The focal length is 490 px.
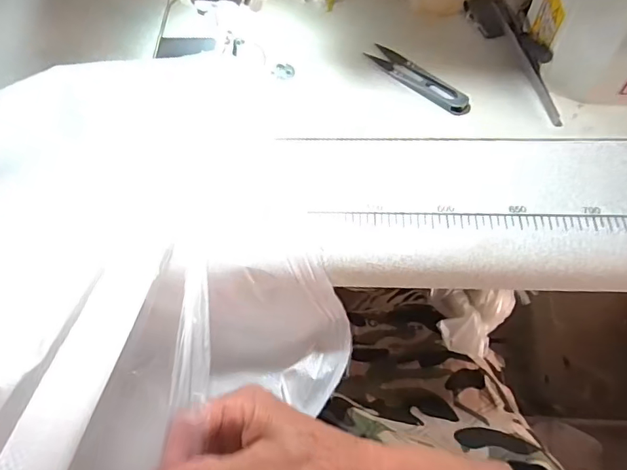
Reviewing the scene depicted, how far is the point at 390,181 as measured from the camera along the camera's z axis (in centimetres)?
35.0

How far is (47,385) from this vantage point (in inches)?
9.25

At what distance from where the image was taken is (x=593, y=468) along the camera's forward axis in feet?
2.509

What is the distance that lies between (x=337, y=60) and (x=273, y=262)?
0.188 meters

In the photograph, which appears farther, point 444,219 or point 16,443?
point 444,219

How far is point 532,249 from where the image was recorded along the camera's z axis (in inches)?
12.84

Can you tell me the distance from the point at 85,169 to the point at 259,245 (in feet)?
0.391

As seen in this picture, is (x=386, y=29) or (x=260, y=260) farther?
(x=386, y=29)

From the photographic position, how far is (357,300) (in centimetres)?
69.7

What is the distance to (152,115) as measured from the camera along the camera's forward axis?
1.128ft

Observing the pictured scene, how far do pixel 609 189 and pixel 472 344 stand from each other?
21.8cm

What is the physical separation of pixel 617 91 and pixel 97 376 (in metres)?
0.400

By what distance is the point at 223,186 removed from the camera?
1.121 ft

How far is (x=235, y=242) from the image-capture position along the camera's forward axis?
0.333 meters

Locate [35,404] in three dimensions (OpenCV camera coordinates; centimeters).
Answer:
(-13.1, 8.0, 22.9)

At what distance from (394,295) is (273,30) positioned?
1.205 feet

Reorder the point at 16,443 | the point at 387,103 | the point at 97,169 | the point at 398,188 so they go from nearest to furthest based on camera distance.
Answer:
the point at 16,443 < the point at 97,169 < the point at 398,188 < the point at 387,103

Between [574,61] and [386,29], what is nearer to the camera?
[574,61]

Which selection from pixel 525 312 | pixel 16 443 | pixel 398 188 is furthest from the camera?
pixel 525 312

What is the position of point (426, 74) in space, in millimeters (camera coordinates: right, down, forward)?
(91, -129, 394)

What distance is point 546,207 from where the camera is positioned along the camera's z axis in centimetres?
33.6

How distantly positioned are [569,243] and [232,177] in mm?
233

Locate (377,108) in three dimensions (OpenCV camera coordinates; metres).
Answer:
(0.051, -0.100, 0.385)
